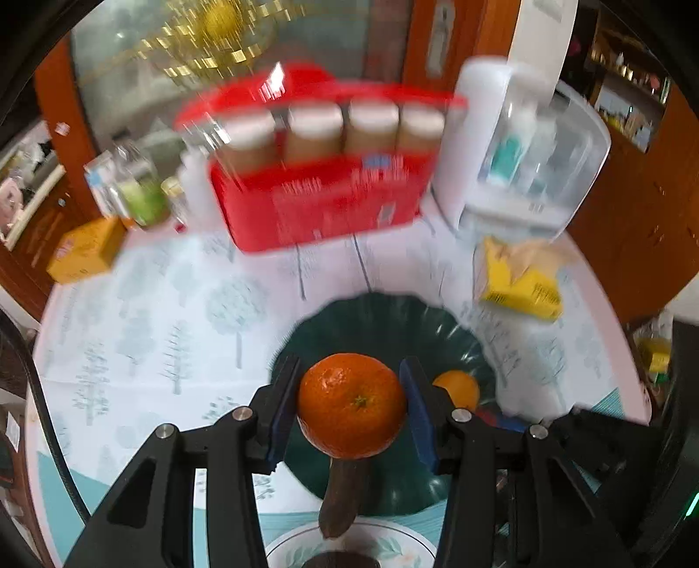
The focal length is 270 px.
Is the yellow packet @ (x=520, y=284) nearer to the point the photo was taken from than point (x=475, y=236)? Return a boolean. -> True
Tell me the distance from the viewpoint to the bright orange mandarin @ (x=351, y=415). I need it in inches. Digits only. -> 3.5
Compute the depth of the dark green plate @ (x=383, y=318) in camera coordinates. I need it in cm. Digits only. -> 30.4
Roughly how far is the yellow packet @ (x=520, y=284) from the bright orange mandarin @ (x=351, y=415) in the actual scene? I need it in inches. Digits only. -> 12.1
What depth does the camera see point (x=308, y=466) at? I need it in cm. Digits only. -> 20.8
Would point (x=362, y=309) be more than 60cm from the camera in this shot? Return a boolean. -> False
